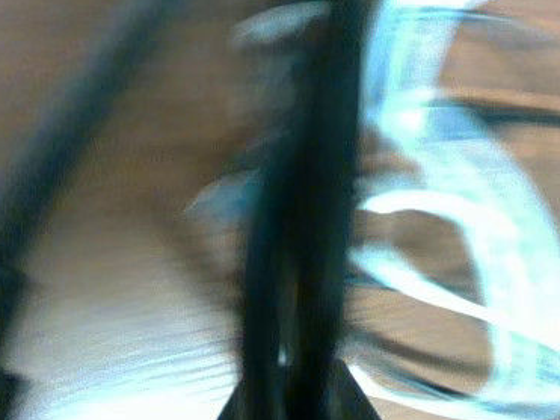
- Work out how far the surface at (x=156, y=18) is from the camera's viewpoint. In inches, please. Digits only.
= 6.6
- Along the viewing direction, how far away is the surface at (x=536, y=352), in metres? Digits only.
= 0.224
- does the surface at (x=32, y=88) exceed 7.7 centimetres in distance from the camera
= Yes
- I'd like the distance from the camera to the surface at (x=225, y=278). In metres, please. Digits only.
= 0.172
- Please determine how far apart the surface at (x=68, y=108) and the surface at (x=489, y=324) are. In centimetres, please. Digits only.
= 19.0
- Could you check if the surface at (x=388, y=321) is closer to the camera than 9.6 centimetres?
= No
